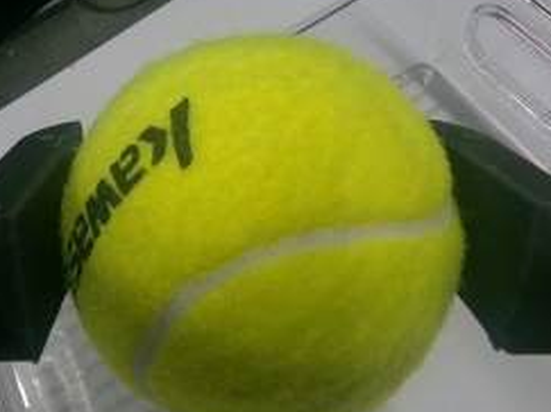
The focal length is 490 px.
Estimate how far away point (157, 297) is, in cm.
6.5
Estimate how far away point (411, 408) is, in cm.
18.8
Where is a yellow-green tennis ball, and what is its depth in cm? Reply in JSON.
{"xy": [264, 232], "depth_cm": 6.1}
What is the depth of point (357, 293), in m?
0.06
